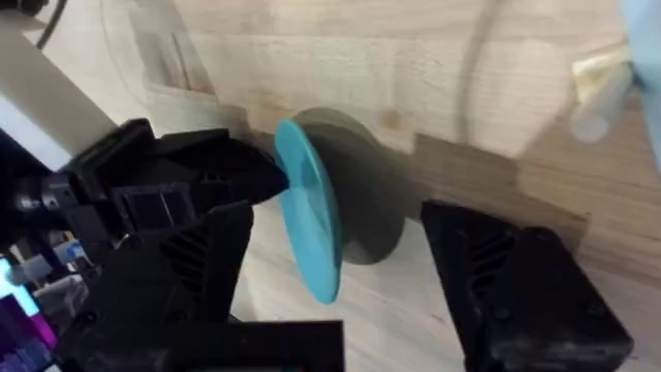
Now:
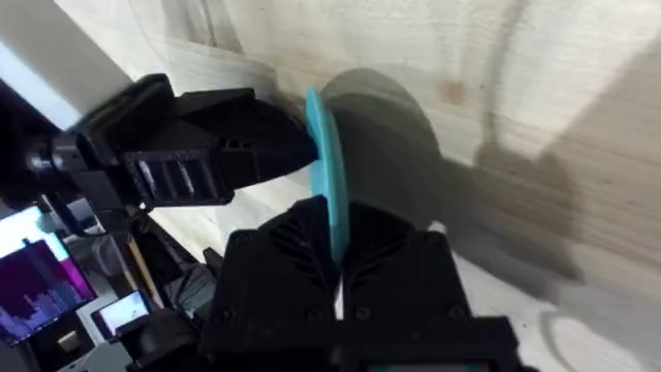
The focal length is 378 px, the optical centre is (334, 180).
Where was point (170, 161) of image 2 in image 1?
[154, 194]
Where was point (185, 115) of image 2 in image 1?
[167, 154]
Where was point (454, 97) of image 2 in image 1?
[393, 123]
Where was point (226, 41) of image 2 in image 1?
[200, 85]
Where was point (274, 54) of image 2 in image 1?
[242, 94]
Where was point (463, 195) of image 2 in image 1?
[410, 206]
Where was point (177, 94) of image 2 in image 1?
[157, 136]
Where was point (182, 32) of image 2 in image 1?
[159, 79]
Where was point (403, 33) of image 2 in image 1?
[346, 73]
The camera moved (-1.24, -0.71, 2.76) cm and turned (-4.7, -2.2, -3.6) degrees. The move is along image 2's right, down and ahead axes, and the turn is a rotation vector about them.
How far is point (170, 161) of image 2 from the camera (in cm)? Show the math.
Same point in image 1: (154, 194)
Lens distortion: small
With the camera's turn undone = (154, 194) rotated by (4.7, 2.2, 3.6) degrees = (172, 152)
Parallax in y = 152 - 161 = -9 px, too small to triangulate
Estimated depth: about 20.1 cm
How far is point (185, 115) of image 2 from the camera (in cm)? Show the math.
Same point in image 1: (167, 154)
Lens distortion: small
With the camera's turn undone = (167, 154) rotated by (4.7, 2.2, 3.6) degrees = (185, 113)
Parallax in y = 113 - 115 = -2 px, too small to triangulate
Estimated depth: about 23.0 cm
